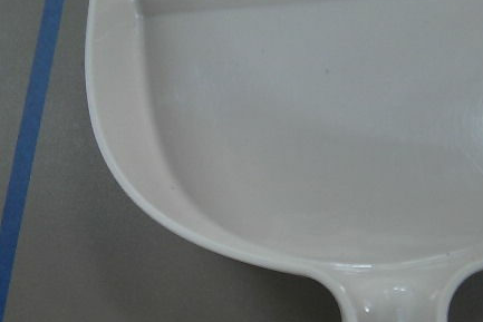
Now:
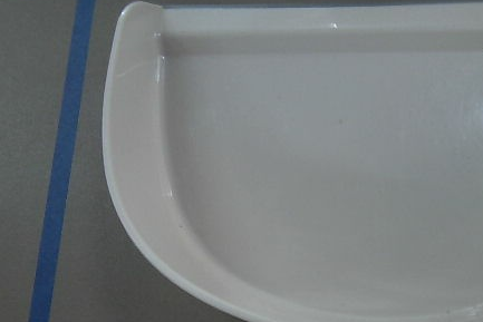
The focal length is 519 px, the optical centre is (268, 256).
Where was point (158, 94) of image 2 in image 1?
[140, 53]
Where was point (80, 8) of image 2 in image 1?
out of view
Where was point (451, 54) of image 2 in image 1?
out of view
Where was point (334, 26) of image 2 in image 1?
out of view
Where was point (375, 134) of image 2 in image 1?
[359, 81]
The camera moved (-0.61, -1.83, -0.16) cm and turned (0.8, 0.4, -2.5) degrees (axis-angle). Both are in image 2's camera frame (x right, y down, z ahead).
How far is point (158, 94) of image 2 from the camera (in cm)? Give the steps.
Match in image 1: (140, 53)
Lens distortion: small
Corrected for the turn = (140, 53) rotated by (-0.8, -0.4, 2.5) degrees = (146, 56)
Parallax in y = 56 - 94 = -38 px
Pixels from centre = 56 - 256 = -200 px
Depth = (focal length * move down - pixels from centre * move ahead) / parallax = (519 * (-1.83) - (-200) * (-0.16)) / (-38) = (-949.77 - 32) / (-38) = -981.77 / (-38) = 25.8 cm
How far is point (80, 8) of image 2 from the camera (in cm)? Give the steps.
Match in image 1: out of view, so can't triangulate
Estimated depth ≈ 27.3 cm
